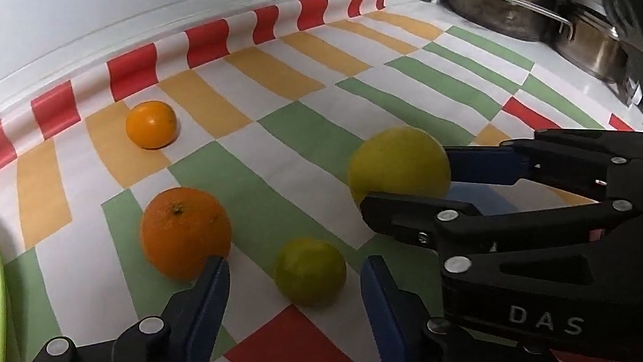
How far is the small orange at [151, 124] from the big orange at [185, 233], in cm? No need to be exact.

10 cm

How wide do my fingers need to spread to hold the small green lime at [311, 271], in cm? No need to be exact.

3 cm

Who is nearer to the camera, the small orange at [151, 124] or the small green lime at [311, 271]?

The small green lime

